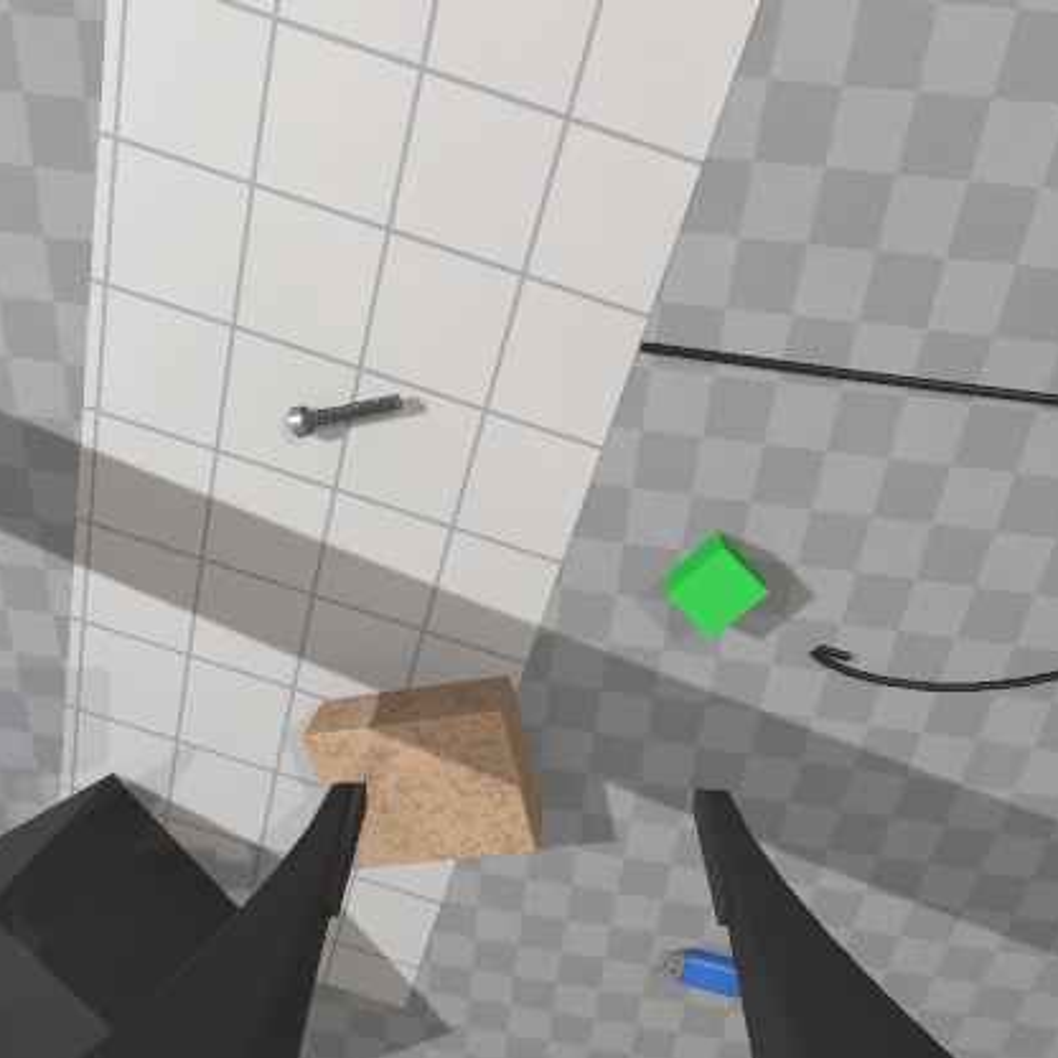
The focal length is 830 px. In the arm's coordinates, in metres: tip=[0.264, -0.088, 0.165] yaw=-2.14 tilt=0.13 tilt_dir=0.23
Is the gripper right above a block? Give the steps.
Block: at (715, 586)
Spot straight below the gripper: (580, 493)
Error right in the picture ≈ 0.053 m
Error up in the picture ≈ -0.029 m
Picture right, in the arm's axes = (cos(yaw), sin(yaw)) = (cos(-2.14), sin(-2.14)) = (-0.539, -0.842)
Picture up, in the arm's axes = (-sin(yaw), cos(yaw)) = (0.842, -0.539)
Move = error right × picture right + error up × picture up = 0.053 × (-0.539, -0.842) + (-0.029) × (0.842, -0.539) = (-0.053, -0.029) m
Goal = tip + move = (0.264, -0.088) + (-0.053, -0.029) = (0.211, -0.117) m
Length of the move = √((-0.053)² + (-0.029)²) = 0.060 m
Lined up (within 0.02 m)? 0.060 ≥ 0.02, so no
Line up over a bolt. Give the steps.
Bolt: at (352, 410)
Spot straight below the gripper: (580, 493)
Error right in the picture ≈ -0.087 m
Error up in the picture ≈ 0.030 m
Picture right, in the arm's axes = (cos(yaw), sin(yaw)) = (cos(-2.14), sin(-2.14)) = (-0.539, -0.842)
Picture up, in the arm's axes = (-sin(yaw), cos(yaw)) = (0.842, -0.539)
Move = error right × picture right + error up × picture up = -0.087 × (-0.539, -0.842) + 0.030 × (0.842, -0.539) = (0.072, 0.057) m
Goal = tip + move = (0.264, -0.088) + (0.072, 0.057) = (0.336, -0.031) m
Length of the move = √(0.072² + 0.057²) = 0.092 m
Lined up before the move (within 0.02 m)? 0.092 ≥ 0.02, so no
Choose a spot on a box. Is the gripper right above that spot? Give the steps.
Box: at (433, 771)
Spot straight below the gripper: (580, 493)
Error right in the picture ≈ -0.057 m
Error up in the picture ≈ -0.116 m
Picture right, in the arm's axes = (cos(yaw), sin(yaw)) = (cos(-2.14), sin(-2.14)) = (-0.539, -0.842)
Picture up, in the arm's axes = (-sin(yaw), cos(yaw)) = (0.842, -0.539)
Move = error right × picture right + error up × picture up = -0.057 × (-0.539, -0.842) + (-0.116) × (0.842, -0.539) = (-0.067, 0.111) m
Goal = tip + move = (0.264, -0.088) + (-0.067, 0.111) = (0.197, 0.023) m
Length of the move = √((-0.067)² + 0.111²) = 0.130 m
Lined up (within 0.02 m)? 0.130 ≥ 0.02, so no
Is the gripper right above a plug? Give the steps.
Plug: at (703, 972)
Spot straight below the gripper: (580, 493)
Error right in the picture ≈ 0.070 m
Error up in the picture ≈ -0.241 m
Picture right, in the arm's axes = (cos(yaw), sin(yaw)) = (cos(-2.14), sin(-2.14)) = (-0.539, -0.842)
Picture up, in the arm's axes = (-sin(yaw), cos(yaw)) = (0.842, -0.539)
Move = error right × picture right + error up × picture up = 0.070 × (-0.539, -0.842) + (-0.241) × (0.842, -0.539) = (-0.241, 0.071) m
Goal = tip + move = (0.264, -0.088) + (-0.241, 0.071) = (0.023, -0.017) m
Length of the move = √((-0.241)² + 0.071²) = 0.251 m
Lined up (within 0.02 m)? 0.251 ≥ 0.02, so no
